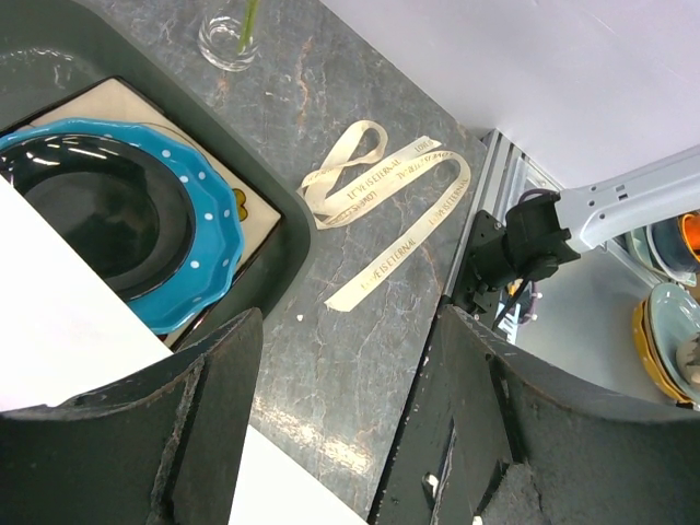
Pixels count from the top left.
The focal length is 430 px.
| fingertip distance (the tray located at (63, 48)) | 17.3 inches. |
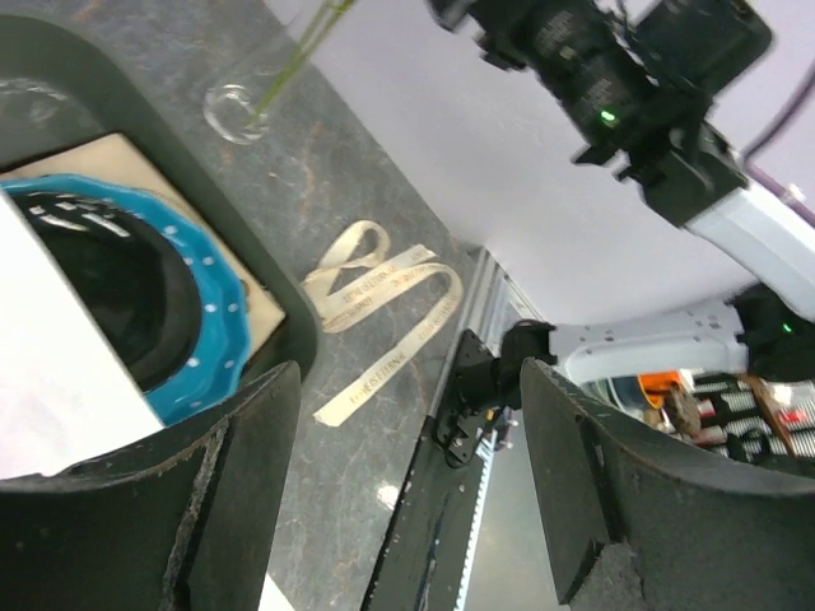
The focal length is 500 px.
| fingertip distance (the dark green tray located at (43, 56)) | 16.5 inches. |
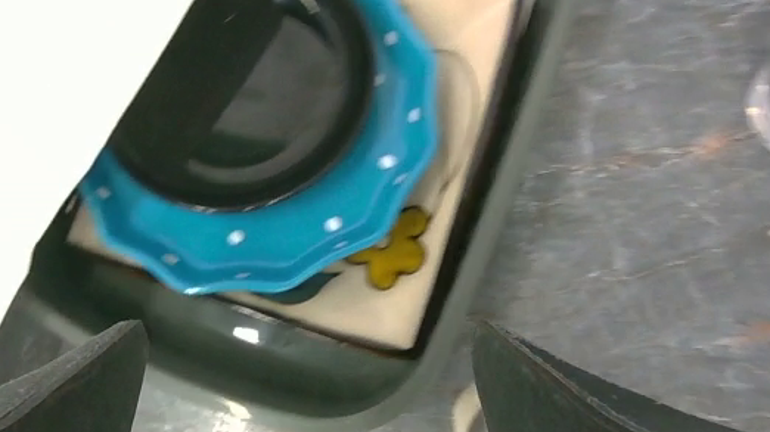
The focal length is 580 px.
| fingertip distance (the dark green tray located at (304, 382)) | 6.6 inches. |
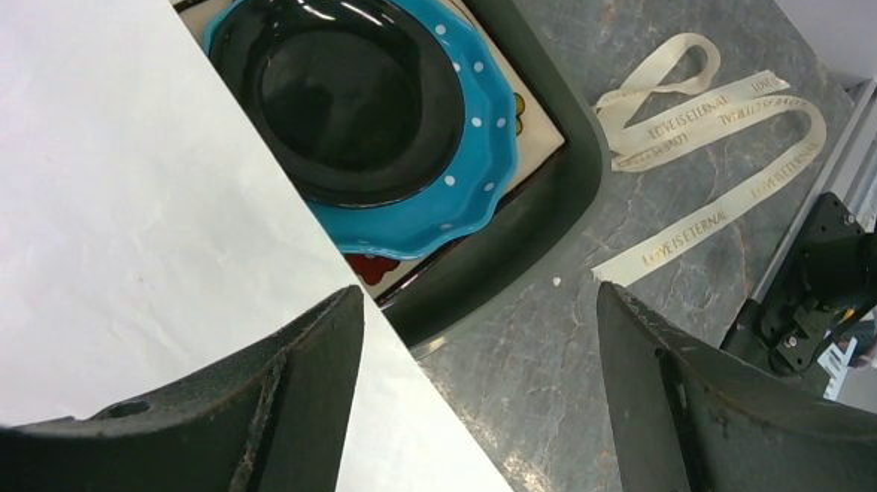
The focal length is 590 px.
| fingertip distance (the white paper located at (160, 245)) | 8.3 inches. |
